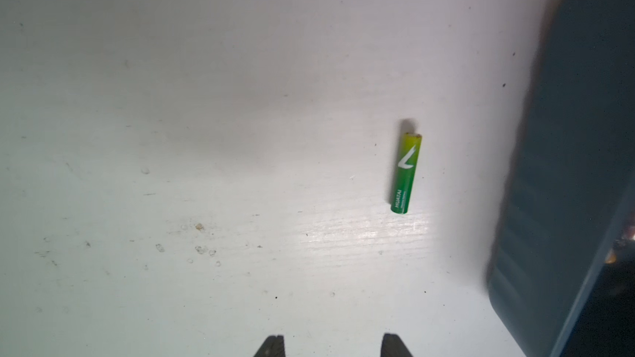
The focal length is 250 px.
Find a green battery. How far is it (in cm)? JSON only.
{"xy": [406, 172], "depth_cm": 13.4}
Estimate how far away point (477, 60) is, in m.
0.12
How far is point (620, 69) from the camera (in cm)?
8.7
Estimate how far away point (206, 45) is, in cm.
10.7
